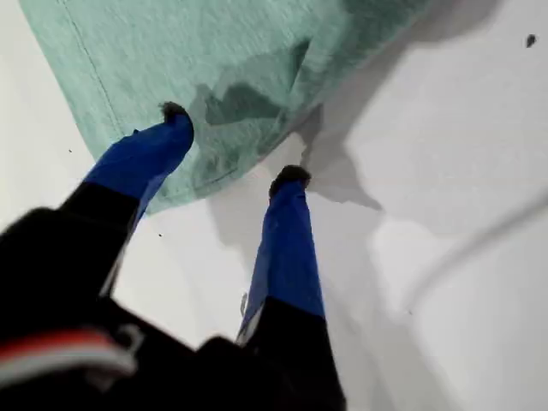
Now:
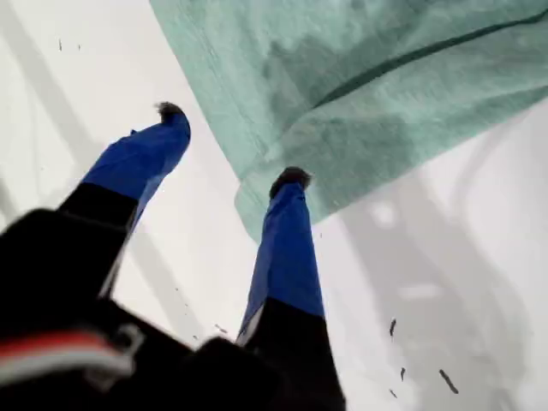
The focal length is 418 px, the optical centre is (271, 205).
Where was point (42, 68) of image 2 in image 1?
out of view
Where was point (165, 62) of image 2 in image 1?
out of view
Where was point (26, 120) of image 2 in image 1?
out of view
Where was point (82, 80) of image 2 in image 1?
out of view
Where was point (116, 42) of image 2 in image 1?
out of view
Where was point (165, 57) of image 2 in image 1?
out of view
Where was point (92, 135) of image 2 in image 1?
out of view
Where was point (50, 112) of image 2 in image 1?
out of view
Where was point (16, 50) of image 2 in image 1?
out of view
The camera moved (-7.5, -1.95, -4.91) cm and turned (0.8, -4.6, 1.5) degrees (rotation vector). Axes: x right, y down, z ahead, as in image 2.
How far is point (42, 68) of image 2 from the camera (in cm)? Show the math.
Same point in image 1: out of view, so can't triangulate
Estimated depth ≈ 31.5 cm
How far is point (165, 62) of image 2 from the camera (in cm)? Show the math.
Same point in image 1: out of view, so can't triangulate
Estimated depth ≈ 25.7 cm
